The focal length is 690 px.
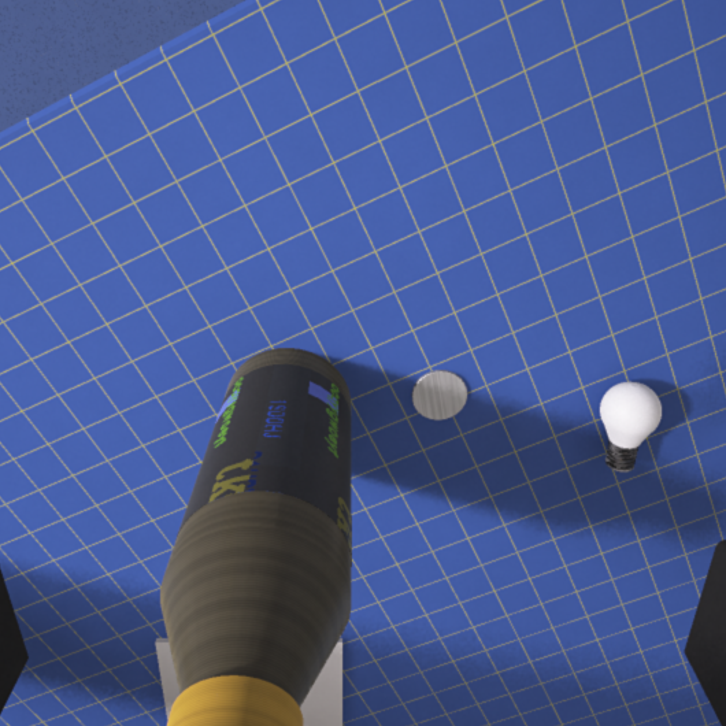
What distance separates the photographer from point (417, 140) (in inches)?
9.50

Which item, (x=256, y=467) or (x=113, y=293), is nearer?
(x=256, y=467)

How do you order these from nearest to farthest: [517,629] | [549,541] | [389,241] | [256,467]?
[256,467]
[389,241]
[549,541]
[517,629]

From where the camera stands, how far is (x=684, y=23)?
0.23 m

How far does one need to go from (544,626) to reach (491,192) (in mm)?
221

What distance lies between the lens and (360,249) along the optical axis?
10.17 inches

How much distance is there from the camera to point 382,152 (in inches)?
9.56

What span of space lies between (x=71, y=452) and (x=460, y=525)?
0.573ft

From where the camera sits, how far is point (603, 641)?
1.150ft

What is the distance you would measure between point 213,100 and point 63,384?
13.0 cm

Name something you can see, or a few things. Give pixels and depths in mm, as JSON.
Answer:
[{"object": "bottle", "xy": [262, 554], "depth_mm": 172}, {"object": "bulb", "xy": [628, 422], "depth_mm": 268}, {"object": "coin", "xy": [439, 395], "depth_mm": 284}]

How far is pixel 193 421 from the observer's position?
0.951 ft

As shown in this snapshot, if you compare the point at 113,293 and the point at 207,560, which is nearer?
the point at 207,560

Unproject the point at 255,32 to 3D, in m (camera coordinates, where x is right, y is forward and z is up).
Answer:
(-0.035, 0.225, 0.109)

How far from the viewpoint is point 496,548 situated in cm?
32.3

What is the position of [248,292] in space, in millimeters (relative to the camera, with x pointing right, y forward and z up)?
(-44, 265, 27)

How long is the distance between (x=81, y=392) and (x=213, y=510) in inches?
4.91

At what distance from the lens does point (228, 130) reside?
0.24 meters
